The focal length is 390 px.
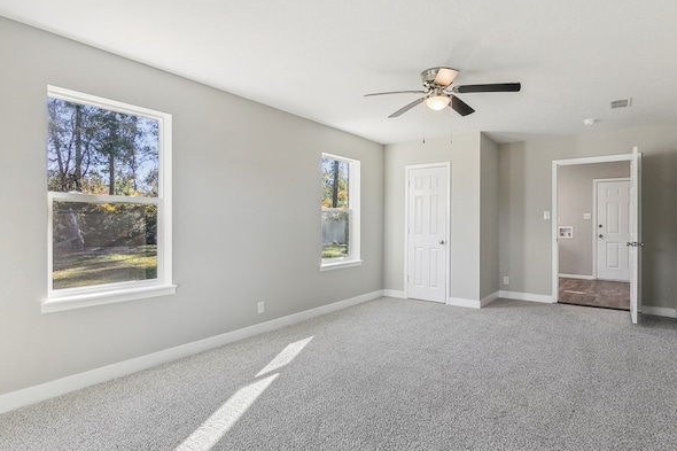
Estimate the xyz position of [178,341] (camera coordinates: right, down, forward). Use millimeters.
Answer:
(-1414, 1024, 3499)

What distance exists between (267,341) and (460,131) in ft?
12.4

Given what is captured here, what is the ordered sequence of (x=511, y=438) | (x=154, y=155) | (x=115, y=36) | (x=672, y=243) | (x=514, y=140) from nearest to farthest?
(x=511, y=438) → (x=115, y=36) → (x=154, y=155) → (x=672, y=243) → (x=514, y=140)

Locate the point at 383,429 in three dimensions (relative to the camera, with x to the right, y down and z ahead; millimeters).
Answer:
(266, 1190, 2299)

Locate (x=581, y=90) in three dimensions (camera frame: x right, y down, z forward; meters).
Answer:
(2.32, -1.30, 3.71)

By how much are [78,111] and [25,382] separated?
6.29 feet

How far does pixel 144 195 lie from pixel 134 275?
68cm

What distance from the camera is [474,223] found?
18.2 feet

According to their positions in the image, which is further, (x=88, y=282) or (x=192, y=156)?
(x=192, y=156)

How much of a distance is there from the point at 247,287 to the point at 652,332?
4427 mm

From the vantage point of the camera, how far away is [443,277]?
19.1 feet

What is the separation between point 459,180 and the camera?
5.67 metres

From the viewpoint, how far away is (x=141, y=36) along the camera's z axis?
2.74 m

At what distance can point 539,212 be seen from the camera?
597cm

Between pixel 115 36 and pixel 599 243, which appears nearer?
pixel 115 36

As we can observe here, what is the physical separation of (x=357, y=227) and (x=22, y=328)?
4.08 meters

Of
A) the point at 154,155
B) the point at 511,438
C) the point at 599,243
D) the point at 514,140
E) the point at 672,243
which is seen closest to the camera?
the point at 511,438

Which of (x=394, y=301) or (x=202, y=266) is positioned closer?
(x=202, y=266)

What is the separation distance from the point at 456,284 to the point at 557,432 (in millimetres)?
3489

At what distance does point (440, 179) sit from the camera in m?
5.88

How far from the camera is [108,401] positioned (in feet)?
8.76

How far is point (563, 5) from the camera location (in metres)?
2.27

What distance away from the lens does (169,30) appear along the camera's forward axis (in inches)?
104
